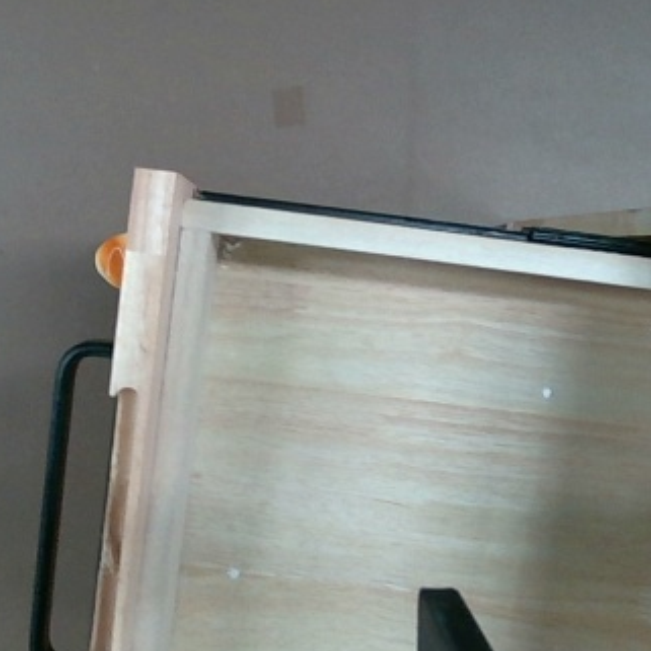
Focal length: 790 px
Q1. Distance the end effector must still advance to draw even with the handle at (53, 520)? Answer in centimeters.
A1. About 20.1 cm, forward only.

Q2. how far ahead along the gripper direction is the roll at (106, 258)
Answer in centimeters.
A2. 43.9 cm from the fingertips.

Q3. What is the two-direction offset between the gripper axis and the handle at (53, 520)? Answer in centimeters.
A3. To center the handle at (53, 520) on the tool axis, the gripper moves 7.5 cm left and 7.9 cm down.

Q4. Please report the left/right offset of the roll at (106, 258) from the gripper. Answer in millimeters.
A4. 85 mm left to line up with the roll at (106, 258).

